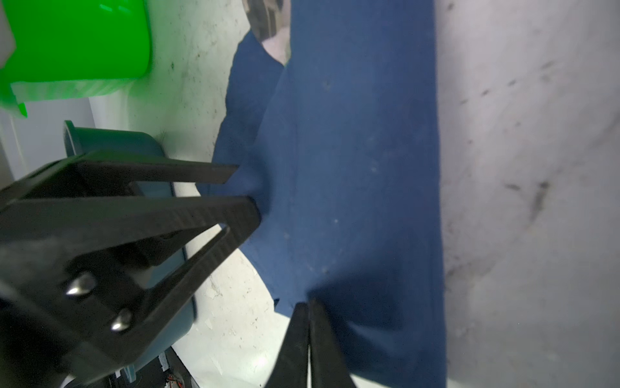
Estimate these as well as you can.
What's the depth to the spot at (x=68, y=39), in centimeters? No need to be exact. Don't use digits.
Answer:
sixteen centimetres
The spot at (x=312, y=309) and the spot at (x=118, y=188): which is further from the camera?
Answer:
the spot at (x=118, y=188)
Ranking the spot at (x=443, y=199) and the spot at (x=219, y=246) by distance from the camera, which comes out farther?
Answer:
the spot at (x=219, y=246)
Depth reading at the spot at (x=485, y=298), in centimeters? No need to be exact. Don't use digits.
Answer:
seven centimetres
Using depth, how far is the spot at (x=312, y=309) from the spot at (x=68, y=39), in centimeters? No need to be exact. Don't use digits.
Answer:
twenty-four centimetres
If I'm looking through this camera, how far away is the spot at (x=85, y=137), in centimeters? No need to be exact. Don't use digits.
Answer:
eighteen centimetres
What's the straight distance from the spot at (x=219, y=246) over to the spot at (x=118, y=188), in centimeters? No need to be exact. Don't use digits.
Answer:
six centimetres
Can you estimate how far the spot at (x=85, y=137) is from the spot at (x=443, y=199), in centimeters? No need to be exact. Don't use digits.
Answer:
twenty-six centimetres
